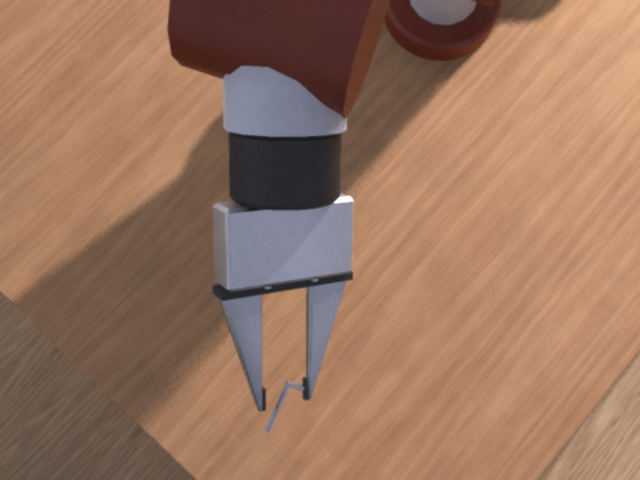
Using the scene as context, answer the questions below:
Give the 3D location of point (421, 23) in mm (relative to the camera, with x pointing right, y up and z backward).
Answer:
(111, 237, -833)

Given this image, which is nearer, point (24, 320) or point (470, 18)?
point (470, 18)

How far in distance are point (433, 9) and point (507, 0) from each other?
12.2 cm

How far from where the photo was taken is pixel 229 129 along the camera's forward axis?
1.489ft

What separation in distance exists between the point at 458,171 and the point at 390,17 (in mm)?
186

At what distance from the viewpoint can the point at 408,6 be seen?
83.8 centimetres

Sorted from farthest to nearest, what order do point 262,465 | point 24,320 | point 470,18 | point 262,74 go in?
1. point 24,320
2. point 470,18
3. point 262,465
4. point 262,74

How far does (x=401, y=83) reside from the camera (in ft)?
2.801

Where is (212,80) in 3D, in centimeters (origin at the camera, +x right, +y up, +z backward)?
(-12.1, 17.9, -85.7)

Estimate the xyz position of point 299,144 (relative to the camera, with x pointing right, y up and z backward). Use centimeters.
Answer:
(-1.2, 5.5, -44.2)

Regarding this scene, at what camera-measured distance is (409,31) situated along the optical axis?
2.725 feet

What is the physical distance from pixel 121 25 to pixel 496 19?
425mm

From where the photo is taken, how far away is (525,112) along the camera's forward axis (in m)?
0.844

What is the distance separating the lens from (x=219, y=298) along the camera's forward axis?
473mm

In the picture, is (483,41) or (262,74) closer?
(262,74)

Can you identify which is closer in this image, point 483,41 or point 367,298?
point 367,298

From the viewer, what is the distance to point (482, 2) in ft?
2.469

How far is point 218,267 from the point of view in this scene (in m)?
0.475

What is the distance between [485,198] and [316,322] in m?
0.370

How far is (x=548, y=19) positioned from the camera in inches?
34.31

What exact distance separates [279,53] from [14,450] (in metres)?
1.194

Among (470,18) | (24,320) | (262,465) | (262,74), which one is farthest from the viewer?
(24,320)

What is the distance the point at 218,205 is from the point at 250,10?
0.120m
